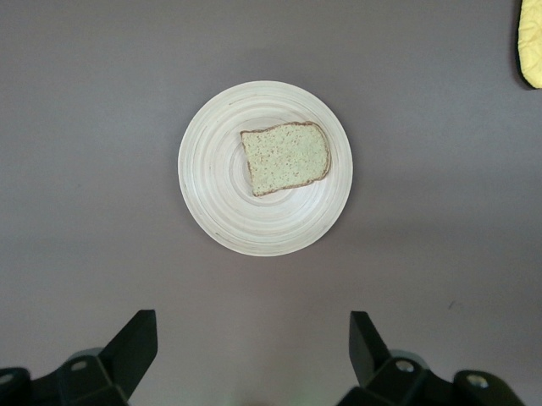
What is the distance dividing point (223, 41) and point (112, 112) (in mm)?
238

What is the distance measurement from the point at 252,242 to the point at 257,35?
36.4 cm

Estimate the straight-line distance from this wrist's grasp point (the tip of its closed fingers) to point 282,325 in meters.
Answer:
0.523

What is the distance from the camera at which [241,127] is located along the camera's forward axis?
578 mm

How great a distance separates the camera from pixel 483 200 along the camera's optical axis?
595mm

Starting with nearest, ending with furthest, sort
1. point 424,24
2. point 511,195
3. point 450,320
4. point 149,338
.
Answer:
point 149,338 < point 424,24 < point 511,195 < point 450,320

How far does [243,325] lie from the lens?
0.658 m

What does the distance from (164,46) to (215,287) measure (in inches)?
17.84

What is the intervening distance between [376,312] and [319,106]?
1.342 ft

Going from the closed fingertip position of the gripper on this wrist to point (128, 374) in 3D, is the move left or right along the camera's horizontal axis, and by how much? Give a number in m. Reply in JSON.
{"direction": "left", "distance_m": 0.045}

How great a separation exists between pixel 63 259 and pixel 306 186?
0.497m

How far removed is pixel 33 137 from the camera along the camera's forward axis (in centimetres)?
60.2

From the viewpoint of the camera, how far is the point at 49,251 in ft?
2.104

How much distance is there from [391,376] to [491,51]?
0.648 metres

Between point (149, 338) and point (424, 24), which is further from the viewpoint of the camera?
point (424, 24)

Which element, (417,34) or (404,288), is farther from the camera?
(404,288)

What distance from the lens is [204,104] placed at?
0.590 metres

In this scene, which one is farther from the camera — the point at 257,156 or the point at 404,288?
the point at 404,288

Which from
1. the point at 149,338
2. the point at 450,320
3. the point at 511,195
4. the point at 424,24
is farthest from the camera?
the point at 450,320

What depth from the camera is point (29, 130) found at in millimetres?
600

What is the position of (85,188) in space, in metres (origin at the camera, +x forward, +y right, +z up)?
(0.617, -0.355, 0.035)

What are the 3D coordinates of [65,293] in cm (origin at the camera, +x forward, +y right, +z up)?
(65.6, -42.0, -17.5)

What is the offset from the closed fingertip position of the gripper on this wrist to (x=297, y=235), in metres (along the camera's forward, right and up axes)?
(0.426, 0.053, 0.010)

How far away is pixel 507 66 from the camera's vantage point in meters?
0.558

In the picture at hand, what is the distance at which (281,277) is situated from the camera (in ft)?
2.104

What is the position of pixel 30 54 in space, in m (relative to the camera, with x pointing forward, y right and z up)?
(0.577, -0.430, 0.270)

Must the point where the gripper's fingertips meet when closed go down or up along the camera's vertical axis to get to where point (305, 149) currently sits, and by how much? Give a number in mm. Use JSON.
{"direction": "up", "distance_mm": 160}
